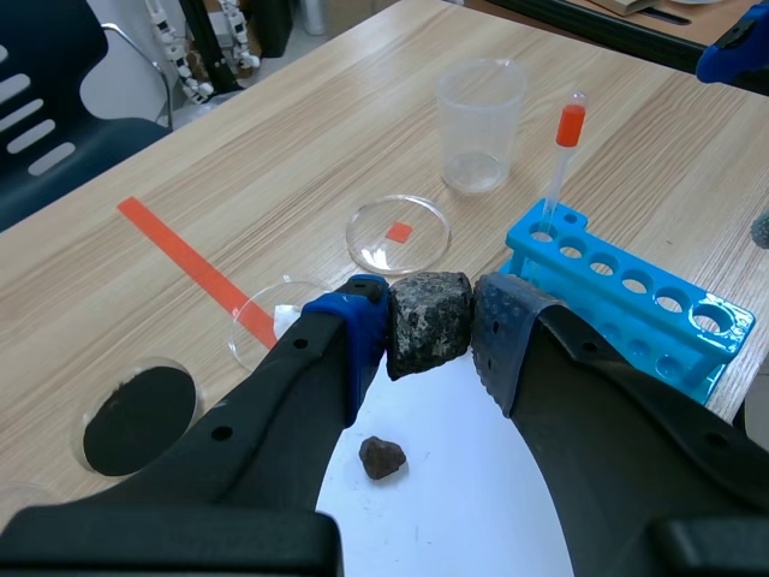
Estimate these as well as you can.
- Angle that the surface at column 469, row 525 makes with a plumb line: 89 degrees
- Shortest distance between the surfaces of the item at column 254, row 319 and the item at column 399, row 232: 12.6 cm
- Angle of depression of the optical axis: 53 degrees
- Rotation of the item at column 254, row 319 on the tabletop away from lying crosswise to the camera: 43 degrees
